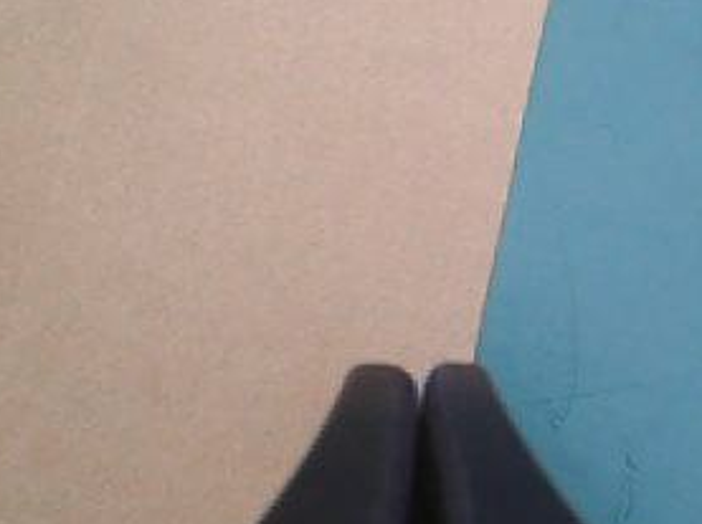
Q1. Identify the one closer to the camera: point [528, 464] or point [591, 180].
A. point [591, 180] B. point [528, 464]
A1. B

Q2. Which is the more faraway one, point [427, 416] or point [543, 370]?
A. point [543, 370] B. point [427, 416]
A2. A

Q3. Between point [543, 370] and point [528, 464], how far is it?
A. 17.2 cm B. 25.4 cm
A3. A

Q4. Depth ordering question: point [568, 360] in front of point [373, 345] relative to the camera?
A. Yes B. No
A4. B

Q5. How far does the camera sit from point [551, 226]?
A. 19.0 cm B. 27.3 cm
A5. B

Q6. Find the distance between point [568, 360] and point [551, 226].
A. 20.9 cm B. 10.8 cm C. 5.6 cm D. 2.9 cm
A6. D

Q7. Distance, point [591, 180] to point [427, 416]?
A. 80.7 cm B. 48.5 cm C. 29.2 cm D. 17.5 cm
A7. D

